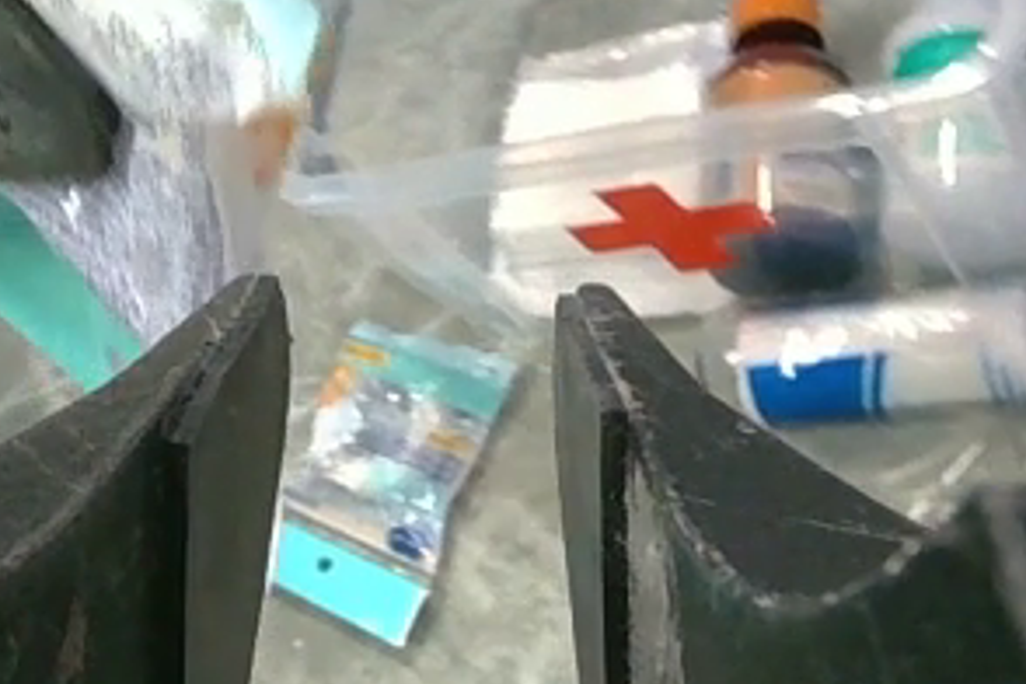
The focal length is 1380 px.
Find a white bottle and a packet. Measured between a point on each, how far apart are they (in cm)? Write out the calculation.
White bottle: pixel (985, 193), depth ≈ 35.6 cm
Packet: pixel (413, 403), depth ≈ 46.8 cm
Offset across the image ≈ 17.1 cm
Depth offset = 46.8 - 35.6 = 11.2 cm
Distance = √(offset across the image² + depth offset²) = √(17.1² + 11.2²) = 20.4 cm
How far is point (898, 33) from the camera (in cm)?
40.6
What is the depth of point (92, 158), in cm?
16.6
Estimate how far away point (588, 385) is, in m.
0.114
